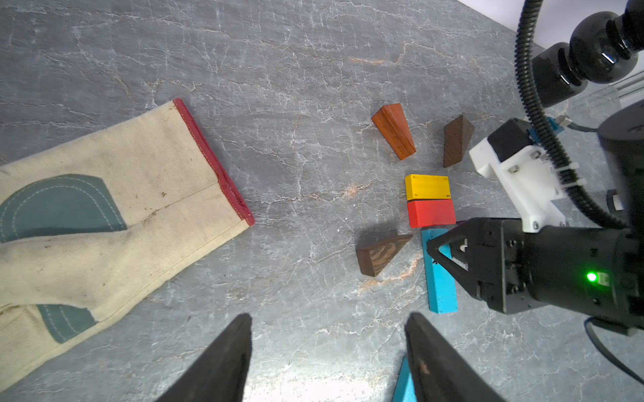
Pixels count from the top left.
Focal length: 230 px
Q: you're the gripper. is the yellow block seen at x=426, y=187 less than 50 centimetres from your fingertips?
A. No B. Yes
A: B.
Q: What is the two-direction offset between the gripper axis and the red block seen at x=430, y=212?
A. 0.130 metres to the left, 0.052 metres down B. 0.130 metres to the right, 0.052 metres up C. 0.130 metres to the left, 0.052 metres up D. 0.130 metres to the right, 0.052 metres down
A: D.
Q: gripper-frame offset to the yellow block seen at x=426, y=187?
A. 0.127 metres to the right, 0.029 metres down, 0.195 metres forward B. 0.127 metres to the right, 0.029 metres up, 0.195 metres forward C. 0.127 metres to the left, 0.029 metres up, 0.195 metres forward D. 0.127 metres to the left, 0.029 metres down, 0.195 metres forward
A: A.
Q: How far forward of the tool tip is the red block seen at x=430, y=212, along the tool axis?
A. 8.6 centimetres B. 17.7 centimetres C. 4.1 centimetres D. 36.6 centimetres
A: B.
